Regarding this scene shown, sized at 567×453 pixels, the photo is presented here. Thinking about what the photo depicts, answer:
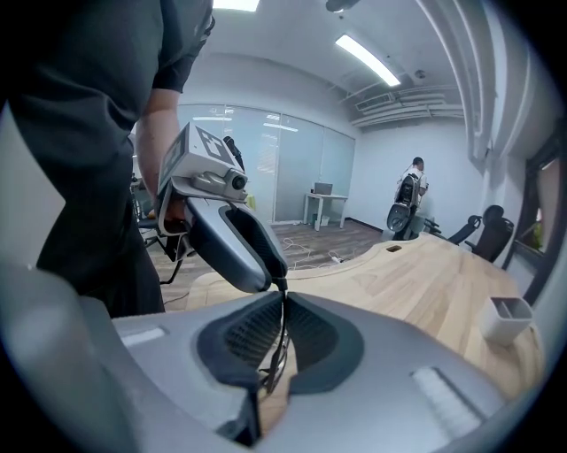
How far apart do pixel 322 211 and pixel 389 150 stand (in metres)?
2.340

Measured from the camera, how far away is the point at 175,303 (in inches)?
34.23

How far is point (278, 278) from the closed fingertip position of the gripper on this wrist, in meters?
0.013

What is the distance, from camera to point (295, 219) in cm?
336.7

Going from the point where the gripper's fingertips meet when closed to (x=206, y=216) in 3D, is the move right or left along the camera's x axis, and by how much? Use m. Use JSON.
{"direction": "left", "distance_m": 0.057}

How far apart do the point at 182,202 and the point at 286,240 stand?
232.2cm

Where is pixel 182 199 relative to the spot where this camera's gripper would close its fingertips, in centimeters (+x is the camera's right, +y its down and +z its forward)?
(-9.0, -7.8, 0.1)

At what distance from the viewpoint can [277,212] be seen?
3.133m

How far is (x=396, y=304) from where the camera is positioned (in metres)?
0.212

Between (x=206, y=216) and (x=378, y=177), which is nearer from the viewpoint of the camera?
(x=206, y=216)

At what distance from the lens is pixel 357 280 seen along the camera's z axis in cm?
29.6

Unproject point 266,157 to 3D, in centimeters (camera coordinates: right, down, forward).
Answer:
(-37.9, -146.9, 263.1)

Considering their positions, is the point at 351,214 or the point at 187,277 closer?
the point at 187,277

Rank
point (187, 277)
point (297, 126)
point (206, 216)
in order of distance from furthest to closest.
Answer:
point (297, 126), point (187, 277), point (206, 216)

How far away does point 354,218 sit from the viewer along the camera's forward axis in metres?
3.734

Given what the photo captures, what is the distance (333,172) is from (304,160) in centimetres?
95.3

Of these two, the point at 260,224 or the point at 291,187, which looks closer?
the point at 260,224

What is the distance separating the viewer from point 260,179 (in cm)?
274.5

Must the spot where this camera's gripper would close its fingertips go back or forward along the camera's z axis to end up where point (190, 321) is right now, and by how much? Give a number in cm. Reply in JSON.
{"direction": "back", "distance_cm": 5.9}

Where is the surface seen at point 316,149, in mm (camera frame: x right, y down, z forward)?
(800, -1878, 2974)

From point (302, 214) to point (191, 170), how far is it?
3.341m

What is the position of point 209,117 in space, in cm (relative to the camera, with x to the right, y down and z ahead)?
(-144.6, -211.8, 195.8)

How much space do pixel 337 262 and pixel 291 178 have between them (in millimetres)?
2107

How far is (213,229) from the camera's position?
9.6 centimetres

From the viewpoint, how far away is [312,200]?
321.7 cm

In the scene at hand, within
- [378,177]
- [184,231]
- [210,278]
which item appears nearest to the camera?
[184,231]

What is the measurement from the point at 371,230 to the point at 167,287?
4.241 m
